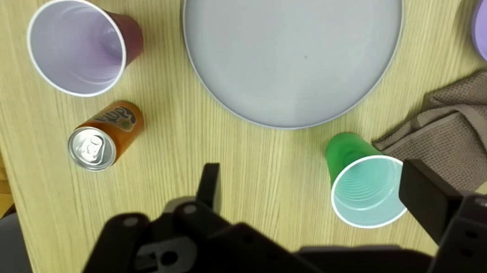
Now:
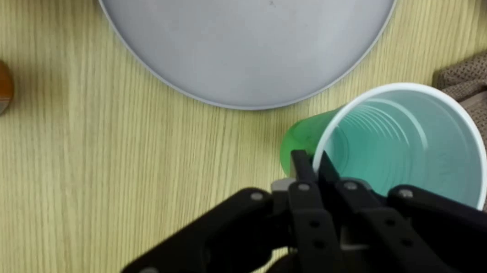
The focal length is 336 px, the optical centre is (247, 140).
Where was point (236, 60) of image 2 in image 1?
[281, 96]
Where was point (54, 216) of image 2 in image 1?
[171, 192]
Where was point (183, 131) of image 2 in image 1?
[247, 141]
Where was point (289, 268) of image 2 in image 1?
on the gripper
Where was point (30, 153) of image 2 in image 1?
[155, 157]
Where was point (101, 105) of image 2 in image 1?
[195, 128]
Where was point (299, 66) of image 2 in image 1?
[325, 97]
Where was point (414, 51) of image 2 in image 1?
[409, 81]
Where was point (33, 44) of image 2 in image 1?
[153, 93]
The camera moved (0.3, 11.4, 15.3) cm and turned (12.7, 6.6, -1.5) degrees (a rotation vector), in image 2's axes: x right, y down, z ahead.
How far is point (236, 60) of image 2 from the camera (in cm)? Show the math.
Same point in image 1: (281, 96)
Lens distortion: small
With the camera's turn undone = (281, 96) rotated by (-12.7, -6.6, 1.5) degrees = (242, 171)
Disparity in y = 171 - 60 = 111 px
Pixels from centre = 171 - 140 = 31 px
Depth = (focal length * move down - pixels from centre * move ahead) / disparity = (336 * 11.4 - 31 * 15.3) / 111 = (3830.4 - 474.3) / 111 = 3356.1 / 111 = 30.2 cm
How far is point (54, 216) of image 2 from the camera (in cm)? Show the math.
Same point in image 1: (171, 192)
Lens distortion: small
With the camera's turn undone = (171, 192) rotated by (-12.7, -6.6, 1.5) degrees = (120, 273)
Disparity in x = 120 - 54 = 66 px
Pixels from centre = 120 - 247 = -127 px
Depth = (focal length * move right - pixels from centre * move ahead) / disparity = (336 * 0.3 - (-127) * 15.3) / 66 = (100.8 - (-1943.1)) / 66 = 2043.9 / 66 = 31.0 cm
